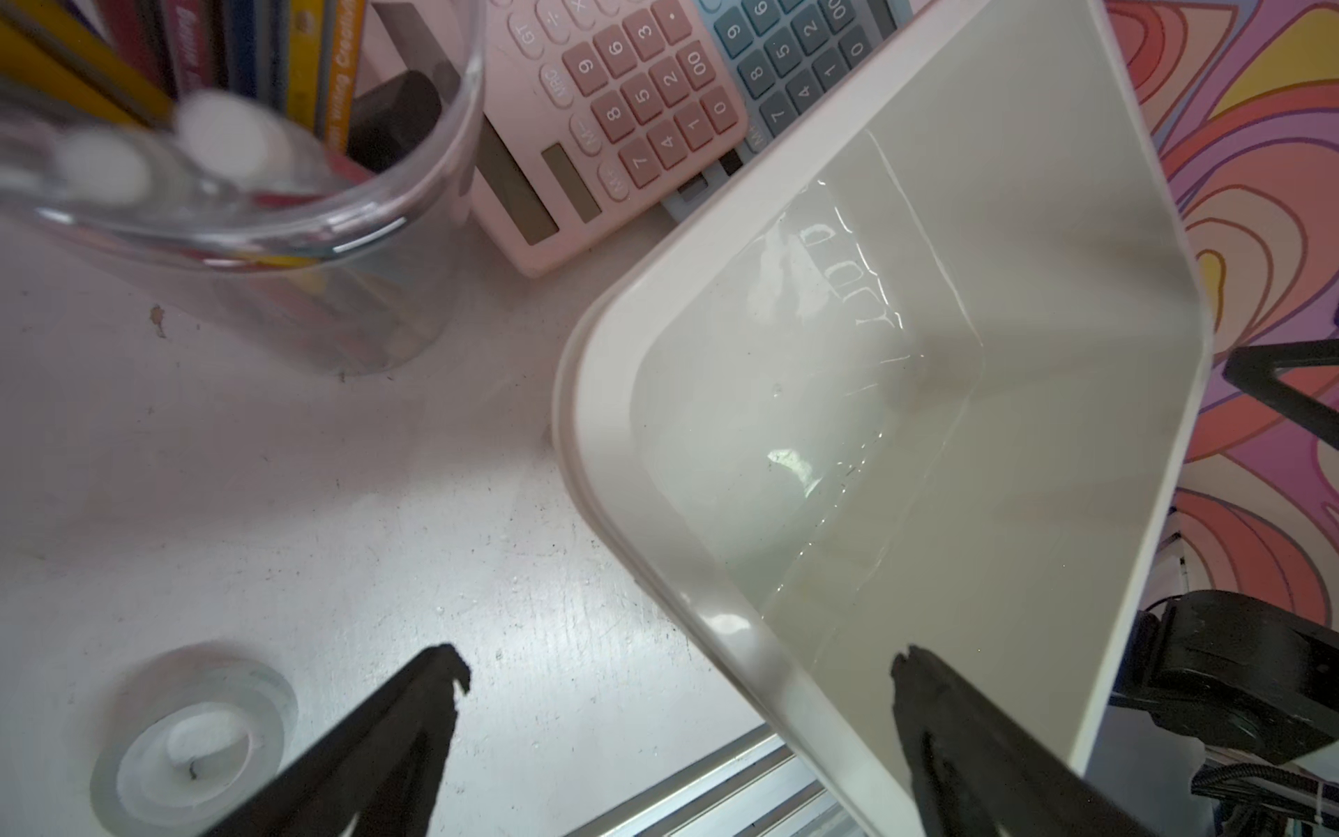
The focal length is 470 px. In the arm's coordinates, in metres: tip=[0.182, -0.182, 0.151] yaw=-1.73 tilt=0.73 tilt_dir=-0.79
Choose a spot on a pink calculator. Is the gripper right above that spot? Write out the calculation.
Pink calculator: at (611, 97)
Where the gripper would land: (530, 555)
Offset right in the image ≈ 0.023 m
Offset up in the image ≈ 0.194 m
Image right, in the arm's axes = (cos(yaw), sin(yaw)) = (cos(-1.73), sin(-1.73)) = (-0.159, -0.987)
Image up, in the arm's axes = (-sin(yaw), cos(yaw)) = (0.987, -0.159)
Move = offset right · image right + offset up · image up = 0.023 · (-0.159, -0.987) + 0.194 · (0.987, -0.159) = (0.188, -0.054) m
New position = tip + move = (0.182, -0.182) + (0.188, -0.054) = (0.370, -0.236) m
Distance to move = √(0.188² + (-0.054)²) = 0.196 m
Lined up (within 0.02 m)? 0.196 ≥ 0.02, so no
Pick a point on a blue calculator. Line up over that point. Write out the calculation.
Blue calculator: at (792, 44)
Where the gripper would land: (530, 555)
Offset right in the image ≈ 0.118 m
Offset up in the image ≈ 0.247 m
Image right, in the arm's axes = (cos(yaw), sin(yaw)) = (cos(-1.73), sin(-1.73)) = (-0.159, -0.987)
Image up, in the arm's axes = (-sin(yaw), cos(yaw)) = (0.987, -0.159)
Move = offset right · image right + offset up · image up = 0.118 · (-0.159, -0.987) + 0.247 · (0.987, -0.159) = (0.225, -0.156) m
New position = tip + move = (0.182, -0.182) + (0.225, -0.156) = (0.407, -0.338) m
Distance to move = √(0.225² + (-0.156)²) = 0.274 m
Lined up to begin with (within 0.02 m)? 0.274 ≥ 0.02, so no
